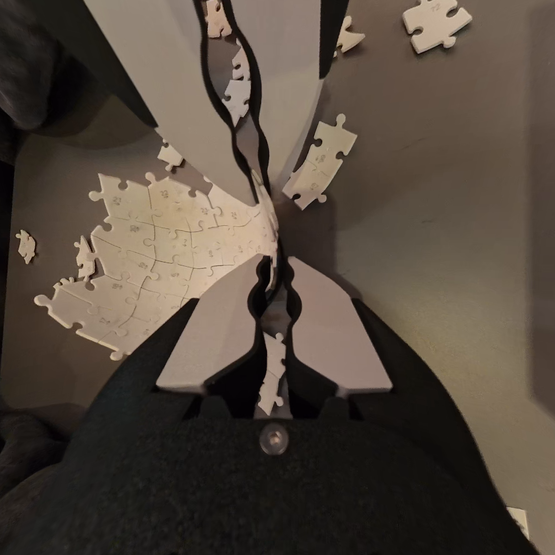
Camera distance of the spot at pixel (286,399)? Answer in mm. 164mm.
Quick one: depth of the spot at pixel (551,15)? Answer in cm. 12.2cm.
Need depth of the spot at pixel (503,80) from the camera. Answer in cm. 12.8cm.
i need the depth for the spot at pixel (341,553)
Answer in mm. 36mm.
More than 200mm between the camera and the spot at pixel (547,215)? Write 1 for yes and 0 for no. 0
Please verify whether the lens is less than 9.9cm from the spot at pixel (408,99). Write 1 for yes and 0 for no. 0
